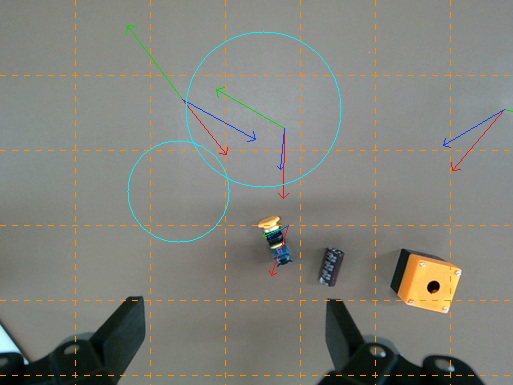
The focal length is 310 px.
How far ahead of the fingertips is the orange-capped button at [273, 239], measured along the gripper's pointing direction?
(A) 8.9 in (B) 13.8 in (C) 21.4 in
(B)
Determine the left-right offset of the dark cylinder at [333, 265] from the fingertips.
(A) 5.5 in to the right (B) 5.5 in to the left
(A)
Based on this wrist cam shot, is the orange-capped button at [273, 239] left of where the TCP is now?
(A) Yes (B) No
(B)
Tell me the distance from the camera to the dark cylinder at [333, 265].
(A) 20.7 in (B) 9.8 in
(A)
